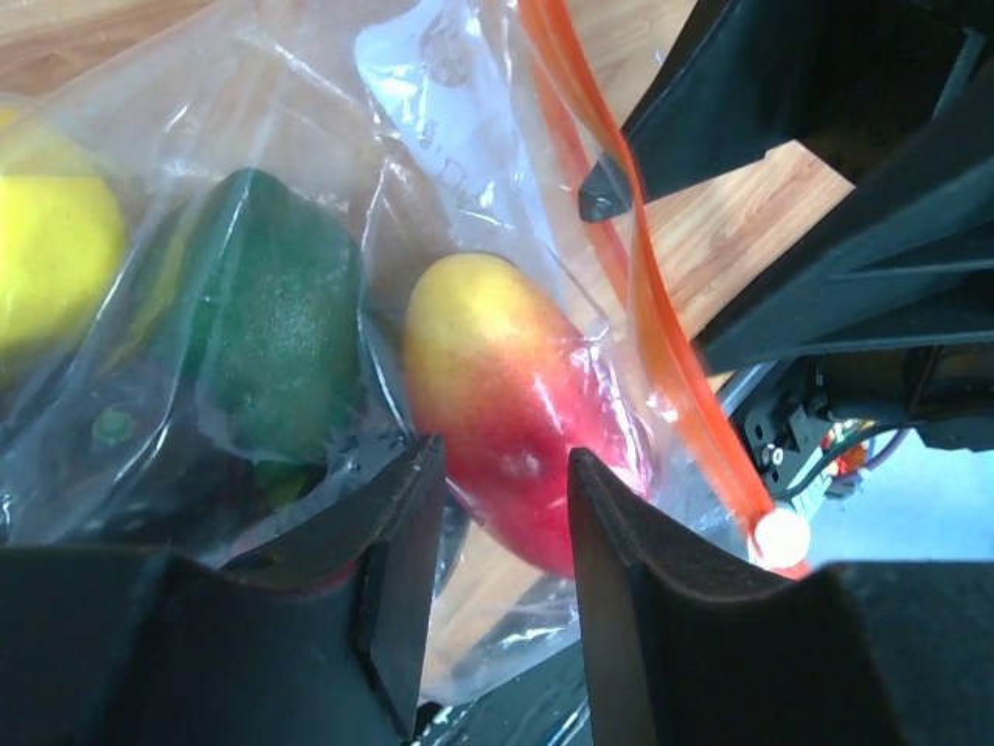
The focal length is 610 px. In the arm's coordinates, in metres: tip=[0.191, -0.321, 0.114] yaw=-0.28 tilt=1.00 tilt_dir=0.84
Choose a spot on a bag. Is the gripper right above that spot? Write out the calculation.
Bag: at (437, 125)
Going straight down, the gripper lands at: (476, 447)
Offset right in the picture ≈ 0.026 m (measured parallel to the ground, though from here the point appears left of the landing spot)
Offset up in the picture ≈ 0.116 m
Picture right, in the arm's axes = (cos(yaw), sin(yaw)) = (cos(-0.28), sin(-0.28)) = (0.961, -0.276)
Picture up, in the arm's axes = (-sin(yaw), cos(yaw)) = (0.276, 0.961)
Move = offset right × picture right + offset up × picture up = 0.026 × (0.961, -0.276) + 0.116 × (0.276, 0.961) = (0.057, 0.104) m
Target = tip + move = (0.191, -0.321) + (0.057, 0.104) = (0.248, -0.217) m
Distance to move = √(0.057² + 0.104²) = 0.119 m
Lined up (within 0.02 m)? 0.119 ≥ 0.02, so no
